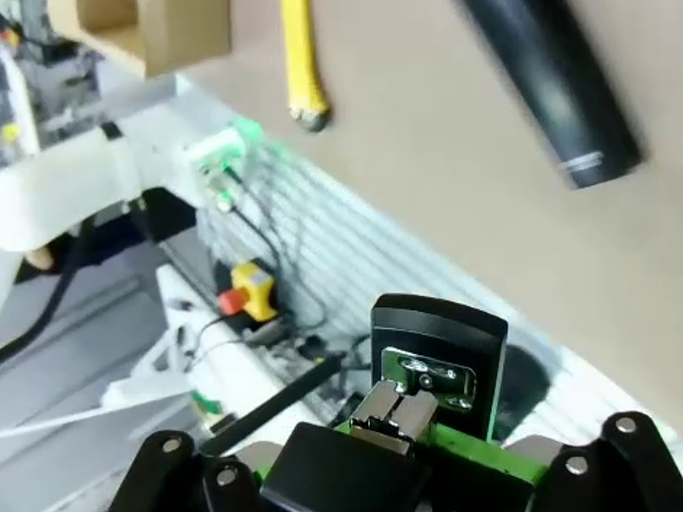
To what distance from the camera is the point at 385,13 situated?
30.7 cm

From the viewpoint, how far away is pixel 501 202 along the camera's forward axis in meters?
0.307

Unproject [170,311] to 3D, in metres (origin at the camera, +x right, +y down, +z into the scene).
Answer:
(-0.354, 0.113, 1.050)

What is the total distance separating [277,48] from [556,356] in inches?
15.60

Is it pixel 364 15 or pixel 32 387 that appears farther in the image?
pixel 32 387

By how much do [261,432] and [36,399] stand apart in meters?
2.752

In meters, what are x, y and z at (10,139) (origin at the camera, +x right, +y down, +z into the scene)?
(-1.501, -0.526, 2.035)

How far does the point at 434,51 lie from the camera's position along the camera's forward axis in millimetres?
294

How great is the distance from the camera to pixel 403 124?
0.339 metres

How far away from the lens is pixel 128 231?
2.718 m

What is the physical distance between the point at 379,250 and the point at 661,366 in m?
0.424

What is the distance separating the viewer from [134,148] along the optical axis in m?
0.674

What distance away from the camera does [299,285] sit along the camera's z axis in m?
0.844

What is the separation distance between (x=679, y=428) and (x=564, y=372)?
24.2 centimetres

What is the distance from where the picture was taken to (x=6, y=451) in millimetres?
2598

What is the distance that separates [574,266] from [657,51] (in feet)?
0.435

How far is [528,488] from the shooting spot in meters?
0.100

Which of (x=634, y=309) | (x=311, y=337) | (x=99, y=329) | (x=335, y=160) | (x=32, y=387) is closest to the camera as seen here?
(x=634, y=309)

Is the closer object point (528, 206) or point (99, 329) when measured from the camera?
point (528, 206)

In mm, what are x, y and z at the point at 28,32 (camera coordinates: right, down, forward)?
(-1200, -850, 1645)

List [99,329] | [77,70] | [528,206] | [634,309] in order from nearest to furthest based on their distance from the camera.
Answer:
[634,309] < [528,206] < [77,70] < [99,329]

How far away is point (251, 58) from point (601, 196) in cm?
31.1

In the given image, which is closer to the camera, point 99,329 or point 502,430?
point 502,430
